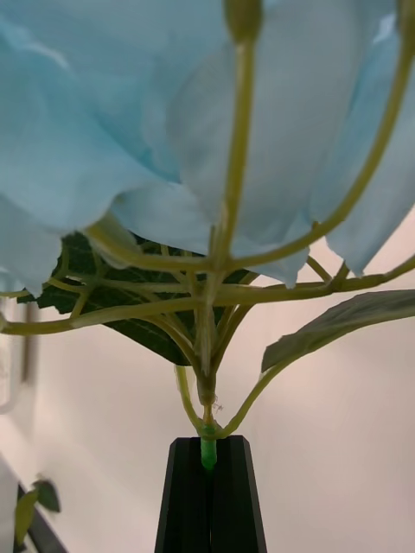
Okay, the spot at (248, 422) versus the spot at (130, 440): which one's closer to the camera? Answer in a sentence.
The spot at (248, 422) is closer.

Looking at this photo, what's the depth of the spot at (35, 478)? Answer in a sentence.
It's roughly 616 mm from the lens.

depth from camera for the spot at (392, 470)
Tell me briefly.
Estimated at 214 mm.

